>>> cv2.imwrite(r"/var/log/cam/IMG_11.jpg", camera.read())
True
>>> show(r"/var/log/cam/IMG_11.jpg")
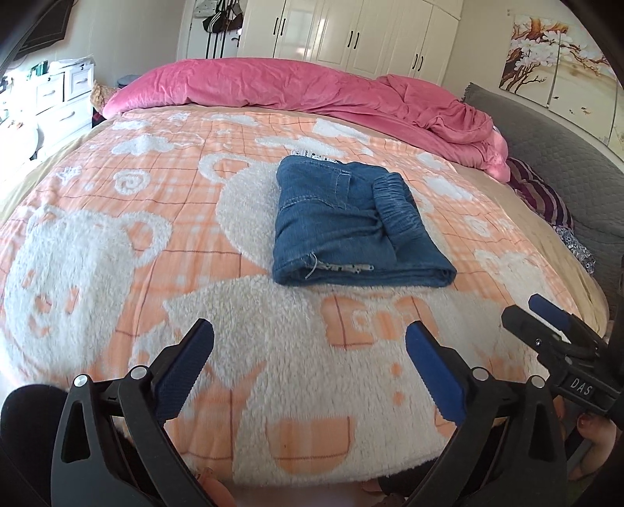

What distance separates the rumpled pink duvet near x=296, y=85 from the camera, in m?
0.685 metres
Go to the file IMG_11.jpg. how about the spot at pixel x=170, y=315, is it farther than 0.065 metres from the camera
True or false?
True
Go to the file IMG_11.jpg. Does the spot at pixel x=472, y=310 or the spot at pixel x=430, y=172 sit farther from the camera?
The spot at pixel x=430, y=172
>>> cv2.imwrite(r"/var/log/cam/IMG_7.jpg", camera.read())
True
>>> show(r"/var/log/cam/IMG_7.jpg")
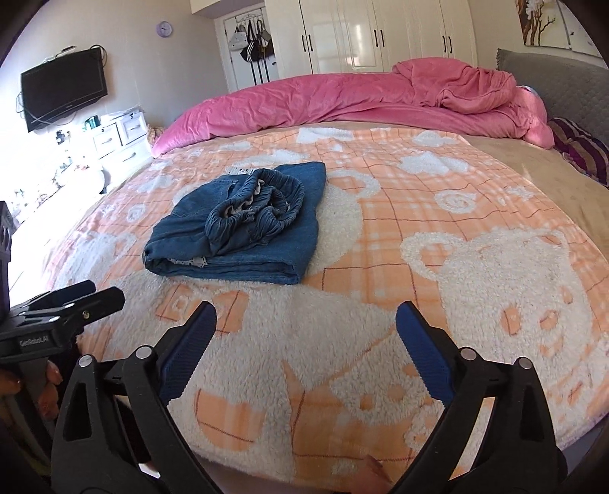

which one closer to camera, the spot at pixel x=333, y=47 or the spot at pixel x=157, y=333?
The spot at pixel x=157, y=333
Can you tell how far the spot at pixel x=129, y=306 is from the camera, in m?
0.206 metres
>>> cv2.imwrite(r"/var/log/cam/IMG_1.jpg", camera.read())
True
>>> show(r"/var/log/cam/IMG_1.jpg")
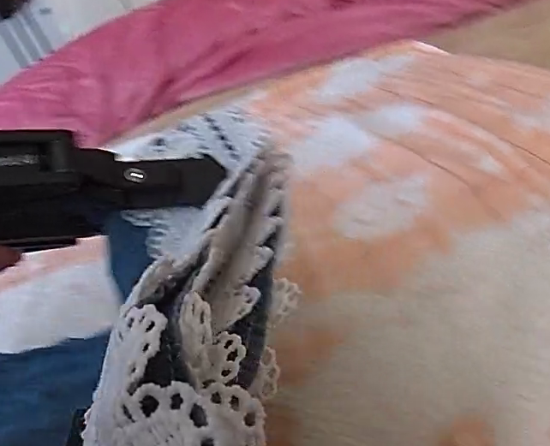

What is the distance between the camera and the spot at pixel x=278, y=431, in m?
0.194 metres
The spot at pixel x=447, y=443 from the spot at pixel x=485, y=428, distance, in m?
0.014 metres
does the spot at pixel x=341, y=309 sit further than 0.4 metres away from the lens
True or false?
False
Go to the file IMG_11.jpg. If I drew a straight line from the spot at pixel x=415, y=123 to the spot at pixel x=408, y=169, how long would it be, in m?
0.426 metres
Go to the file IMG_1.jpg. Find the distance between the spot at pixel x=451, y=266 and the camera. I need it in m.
0.250 metres
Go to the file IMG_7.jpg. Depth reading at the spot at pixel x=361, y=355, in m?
0.141 metres
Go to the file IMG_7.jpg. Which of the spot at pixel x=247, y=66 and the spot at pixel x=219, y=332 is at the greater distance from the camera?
The spot at pixel x=247, y=66
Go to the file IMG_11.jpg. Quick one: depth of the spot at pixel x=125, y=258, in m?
0.170 metres
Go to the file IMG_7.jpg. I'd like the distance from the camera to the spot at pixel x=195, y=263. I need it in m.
0.229 metres
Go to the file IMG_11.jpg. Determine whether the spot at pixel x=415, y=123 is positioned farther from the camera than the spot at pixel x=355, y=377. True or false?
True
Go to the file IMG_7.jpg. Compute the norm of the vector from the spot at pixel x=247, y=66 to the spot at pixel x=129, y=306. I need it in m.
3.668 metres
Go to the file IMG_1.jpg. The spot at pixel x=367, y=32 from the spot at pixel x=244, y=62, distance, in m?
0.208 metres
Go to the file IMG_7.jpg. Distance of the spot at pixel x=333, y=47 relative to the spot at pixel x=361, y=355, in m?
2.877 metres
